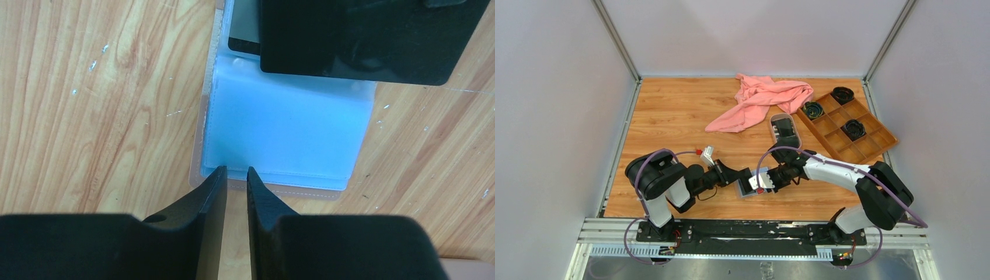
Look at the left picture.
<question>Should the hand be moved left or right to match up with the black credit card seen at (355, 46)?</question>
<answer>right</answer>
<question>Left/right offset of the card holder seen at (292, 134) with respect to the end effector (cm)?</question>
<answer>3.3 cm to the right</answer>
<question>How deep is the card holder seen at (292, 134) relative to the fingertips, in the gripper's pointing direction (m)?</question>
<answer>0.014 m</answer>
